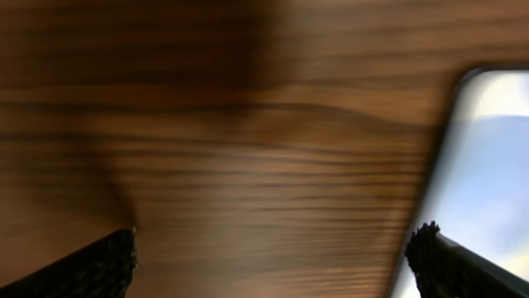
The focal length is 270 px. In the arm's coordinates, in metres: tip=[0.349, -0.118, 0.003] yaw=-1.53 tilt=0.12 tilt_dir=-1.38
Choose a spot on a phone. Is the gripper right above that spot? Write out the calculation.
Phone: pixel (476, 190)
Spot straight below the gripper: (259, 221)
Offset right in the picture: about 0.090 m
Offset up in the picture: about 0.008 m
Picture right, in the arm's axes = (cos(yaw), sin(yaw)) = (cos(-1.53), sin(-1.53)) = (0.041, -0.999)
Picture up, in the arm's axes = (-sin(yaw), cos(yaw)) = (0.999, 0.041)
Move = offset right * picture right + offset up * picture up = 0.090 * (0.041, -0.999) + 0.008 * (0.999, 0.041) = (0.012, -0.090) m
Target = tip + move = (0.349, -0.118) + (0.012, -0.090) = (0.361, -0.208) m
Length of the move = sqrt(0.012^2 + (-0.090)^2) = 0.091 m
Lined up (within 0.02 m)? 0.091 >= 0.02, so no
